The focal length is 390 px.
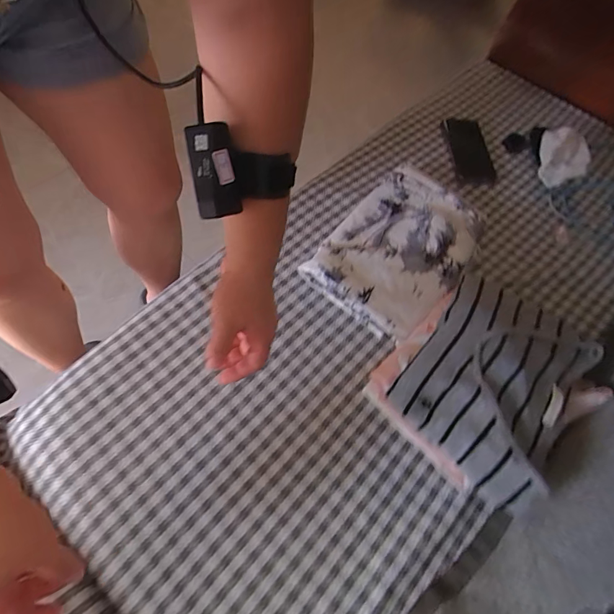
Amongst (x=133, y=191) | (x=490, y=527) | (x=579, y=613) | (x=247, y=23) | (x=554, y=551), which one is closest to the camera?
(x=247, y=23)

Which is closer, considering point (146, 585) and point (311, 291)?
point (146, 585)

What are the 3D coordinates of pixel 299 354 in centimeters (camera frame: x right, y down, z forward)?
(-1.0, 6.5, 53.0)

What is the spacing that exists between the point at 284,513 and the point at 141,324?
30.6 centimetres

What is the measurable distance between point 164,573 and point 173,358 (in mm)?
237

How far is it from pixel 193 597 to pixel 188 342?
28.4 cm

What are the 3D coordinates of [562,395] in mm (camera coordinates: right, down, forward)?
(294, 102, 448)

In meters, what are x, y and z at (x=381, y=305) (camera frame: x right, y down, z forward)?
(0.105, -0.002, 0.549)

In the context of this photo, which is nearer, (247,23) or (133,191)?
(247,23)

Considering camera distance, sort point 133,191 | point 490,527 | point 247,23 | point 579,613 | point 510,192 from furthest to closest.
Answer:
point 510,192
point 133,191
point 490,527
point 579,613
point 247,23

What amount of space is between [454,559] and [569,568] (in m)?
0.110

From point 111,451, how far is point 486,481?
421 mm

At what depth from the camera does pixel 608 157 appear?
2.545 feet

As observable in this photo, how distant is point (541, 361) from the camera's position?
0.466 metres

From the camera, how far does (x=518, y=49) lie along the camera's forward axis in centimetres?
115.5

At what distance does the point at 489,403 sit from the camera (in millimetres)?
432

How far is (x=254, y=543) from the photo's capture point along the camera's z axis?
0.422 metres

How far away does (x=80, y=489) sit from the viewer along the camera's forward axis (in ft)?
1.414

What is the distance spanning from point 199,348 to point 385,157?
0.500 meters

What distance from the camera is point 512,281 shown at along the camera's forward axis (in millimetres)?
615

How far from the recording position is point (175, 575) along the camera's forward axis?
15.74 inches

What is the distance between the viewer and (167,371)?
50.4 cm

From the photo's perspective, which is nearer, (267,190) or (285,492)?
(267,190)
